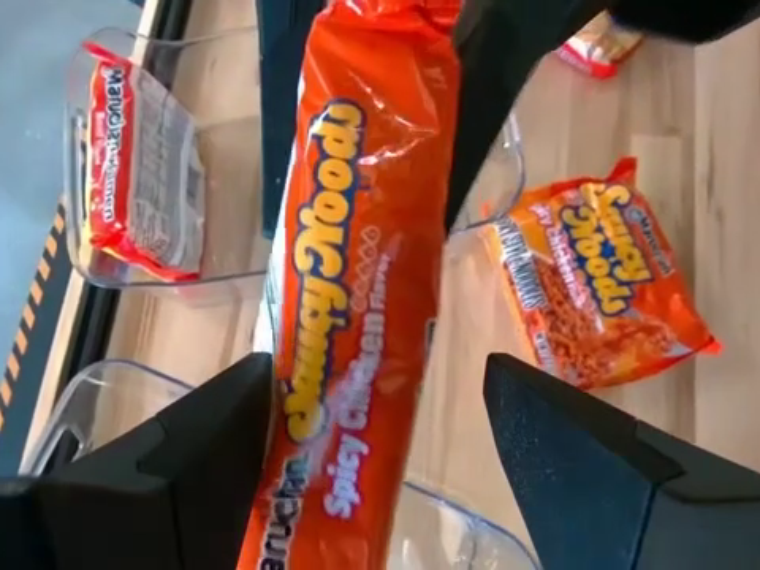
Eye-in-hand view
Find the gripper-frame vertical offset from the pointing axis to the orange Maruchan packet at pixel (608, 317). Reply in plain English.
Shift 2.6 inches down.
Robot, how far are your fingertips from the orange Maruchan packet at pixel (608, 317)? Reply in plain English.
Looks like 10.0 inches.
